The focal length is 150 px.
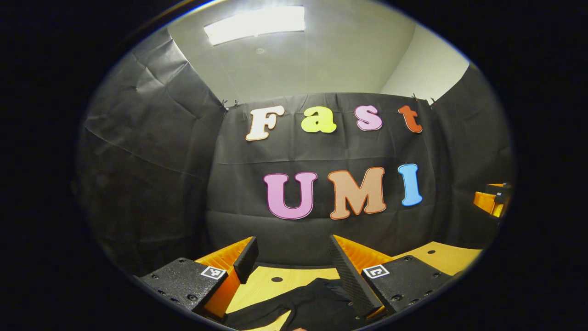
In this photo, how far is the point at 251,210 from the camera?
76.5cm

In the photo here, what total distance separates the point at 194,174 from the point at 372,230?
3.531 ft

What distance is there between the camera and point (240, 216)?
758 millimetres

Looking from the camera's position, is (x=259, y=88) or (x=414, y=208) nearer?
(x=414, y=208)

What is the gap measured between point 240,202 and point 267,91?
7.145 ft

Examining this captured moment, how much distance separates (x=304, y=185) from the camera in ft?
2.525

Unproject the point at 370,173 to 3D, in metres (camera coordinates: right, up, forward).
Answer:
(0.429, -0.038, 0.728)

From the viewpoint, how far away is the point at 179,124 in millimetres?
569

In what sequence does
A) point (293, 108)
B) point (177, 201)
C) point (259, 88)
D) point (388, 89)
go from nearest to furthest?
point (177, 201), point (293, 108), point (388, 89), point (259, 88)

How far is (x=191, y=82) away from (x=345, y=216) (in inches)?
49.51

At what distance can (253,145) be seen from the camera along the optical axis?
933 millimetres

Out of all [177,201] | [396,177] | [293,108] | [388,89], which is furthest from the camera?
[388,89]

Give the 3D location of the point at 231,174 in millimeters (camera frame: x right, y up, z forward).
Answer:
(-401, -57, 873)

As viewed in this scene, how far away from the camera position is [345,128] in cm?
85.0

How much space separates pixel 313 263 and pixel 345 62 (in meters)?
2.426

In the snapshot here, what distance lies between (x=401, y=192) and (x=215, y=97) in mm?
1497

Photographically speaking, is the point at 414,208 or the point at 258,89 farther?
the point at 258,89

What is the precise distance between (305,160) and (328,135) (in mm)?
230

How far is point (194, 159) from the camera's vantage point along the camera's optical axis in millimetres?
727

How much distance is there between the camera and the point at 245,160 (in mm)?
903

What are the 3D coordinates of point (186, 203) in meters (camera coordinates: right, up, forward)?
(-0.589, -0.226, 0.616)

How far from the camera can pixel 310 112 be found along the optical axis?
36.86 inches
